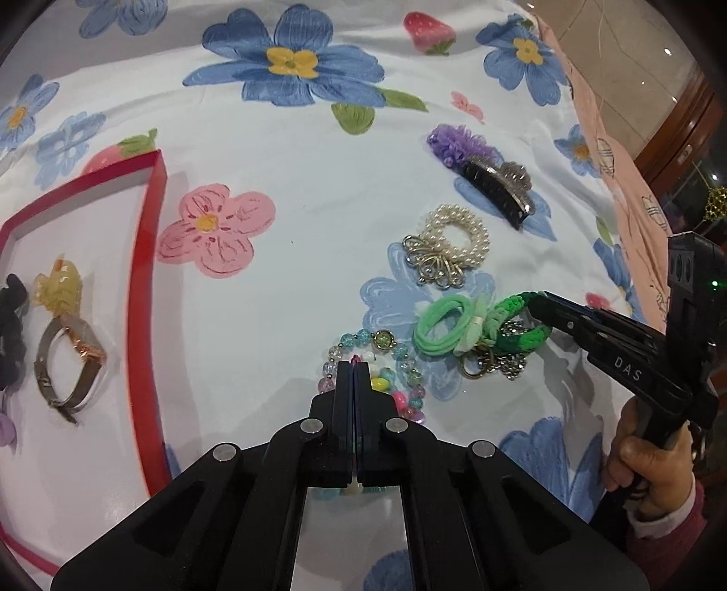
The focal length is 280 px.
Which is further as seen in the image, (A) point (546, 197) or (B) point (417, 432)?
(A) point (546, 197)

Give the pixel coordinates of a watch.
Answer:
[68,364]

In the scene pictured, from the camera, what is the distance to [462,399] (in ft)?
0.496

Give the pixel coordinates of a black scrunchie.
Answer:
(9, 337)

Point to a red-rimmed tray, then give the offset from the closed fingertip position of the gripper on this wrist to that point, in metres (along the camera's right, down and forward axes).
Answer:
(146, 282), offset (-0.115, -0.044, -0.003)

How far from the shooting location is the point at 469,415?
0.480ft

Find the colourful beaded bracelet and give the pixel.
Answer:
(393, 350)

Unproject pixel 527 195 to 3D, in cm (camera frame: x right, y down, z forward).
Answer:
(18.6, -10.9, 23.7)

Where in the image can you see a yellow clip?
(59, 284)

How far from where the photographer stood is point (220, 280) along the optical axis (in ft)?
0.489

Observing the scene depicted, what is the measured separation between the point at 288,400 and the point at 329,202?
13.6cm

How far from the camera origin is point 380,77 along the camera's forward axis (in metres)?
0.329

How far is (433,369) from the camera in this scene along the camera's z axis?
0.512 ft

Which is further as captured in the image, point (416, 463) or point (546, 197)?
point (546, 197)

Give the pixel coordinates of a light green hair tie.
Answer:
[443,330]

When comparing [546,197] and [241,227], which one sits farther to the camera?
[546,197]

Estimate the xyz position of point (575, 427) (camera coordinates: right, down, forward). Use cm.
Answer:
(17.5, 9.9, 14.8)

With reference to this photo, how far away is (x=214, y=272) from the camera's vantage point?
0.151 meters

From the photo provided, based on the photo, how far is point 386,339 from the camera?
0.514ft

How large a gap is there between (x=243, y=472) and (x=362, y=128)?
29.0cm

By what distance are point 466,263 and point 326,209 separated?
0.110 meters

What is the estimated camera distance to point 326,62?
0.297m

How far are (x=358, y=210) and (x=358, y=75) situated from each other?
0.291 metres
